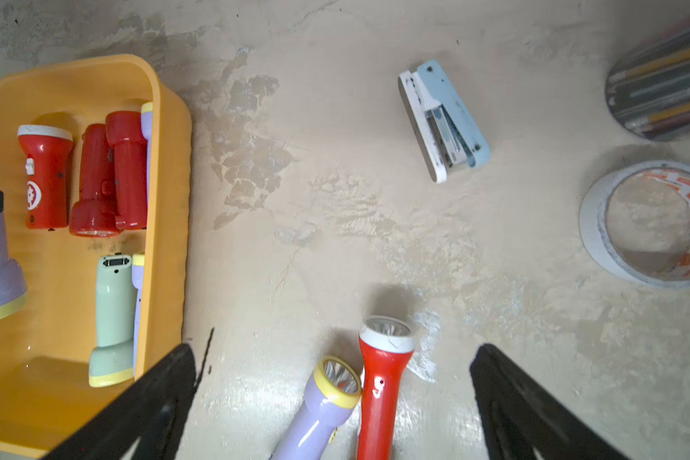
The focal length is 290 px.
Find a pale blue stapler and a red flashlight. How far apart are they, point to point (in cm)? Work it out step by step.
Pale blue stapler: pixel (452, 141), depth ≈ 26.1 cm
Red flashlight: pixel (46, 143), depth ≈ 34.1 cm
Offset in the image plane ≈ 45.1 cm
Depth offset = 34.1 - 26.1 = 8.0 cm
Distance = √(offset in the image plane² + depth offset²) = √(45.1² + 8.0²) = 45.8 cm
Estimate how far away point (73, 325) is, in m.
0.352
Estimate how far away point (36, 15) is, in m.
0.429
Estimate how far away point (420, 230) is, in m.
0.280
